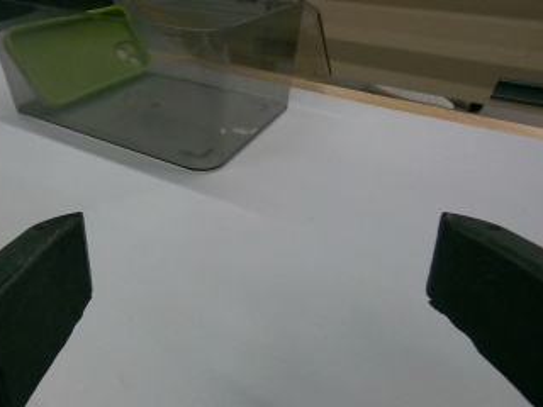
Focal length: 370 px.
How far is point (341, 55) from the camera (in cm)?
135.0
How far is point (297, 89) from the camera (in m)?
0.428
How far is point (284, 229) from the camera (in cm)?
22.5
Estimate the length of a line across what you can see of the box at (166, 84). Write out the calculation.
Actual size ≈ 25.1 cm
Opposite edges: (9, 84), (289, 84)
Apparent size = 289 - 9 = 280 px
